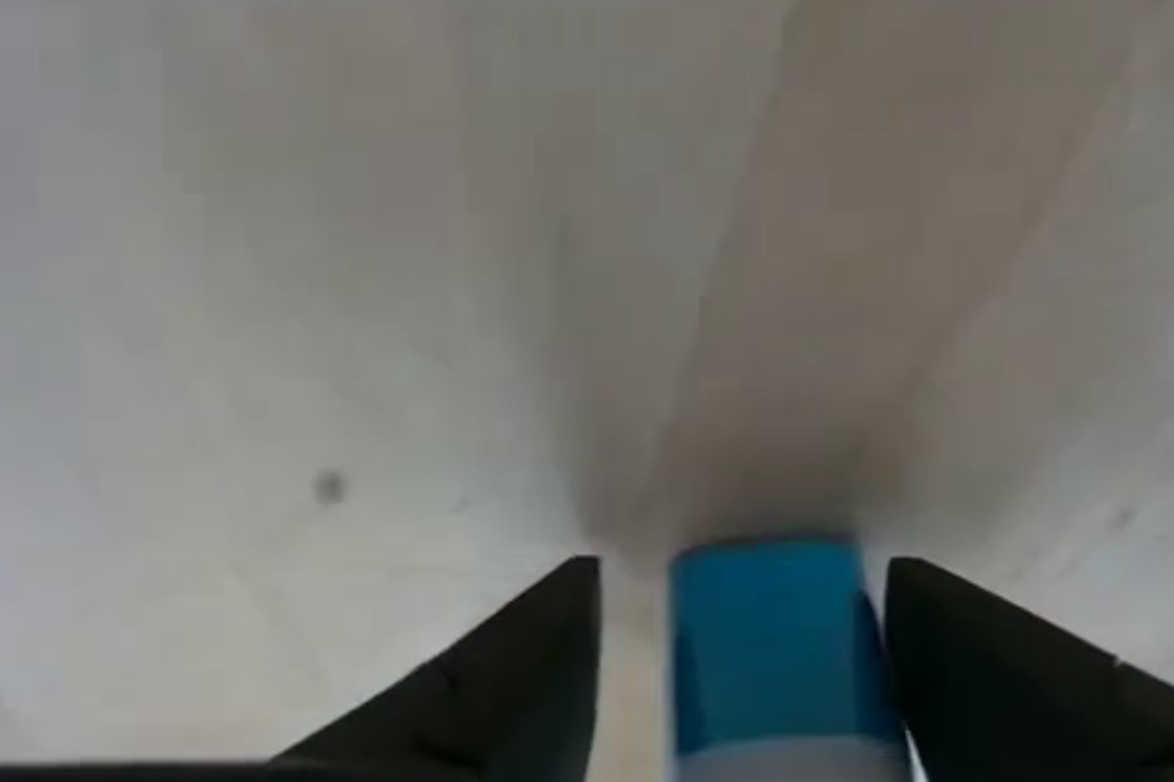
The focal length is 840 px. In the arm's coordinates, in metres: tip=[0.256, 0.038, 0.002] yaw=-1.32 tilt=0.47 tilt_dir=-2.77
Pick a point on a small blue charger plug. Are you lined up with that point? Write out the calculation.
Small blue charger plug: pixel (775, 677)
Going straight down, the gripper lands at: (741, 586)
Error right in the image ~ 0.001 m
Error up in the image ~ 0.008 m, ignoring height (the point only appears below the landing spot because of the viewpoint)
Image right, in the arm's axes = (cos(yaw), sin(yaw)) = (cos(-1.32), sin(-1.32)) = (0.248, -0.969)
Image up, in the arm's axes = (-sin(yaw), cos(yaw)) = (0.969, 0.248)
Move = error right * image right + error up * image up = 0.001 * (0.248, -0.969) + 0.008 * (0.969, 0.248) = (0.008, 0.001) m
Target = tip + move = (0.256, 0.038) + (0.008, 0.001) = (0.264, 0.039) m
Distance to move = sqrt(0.008**2 + 0.001**2) = 0.008 m
Lined up (within 0.02 m)? 0.008 < 0.02, so yes
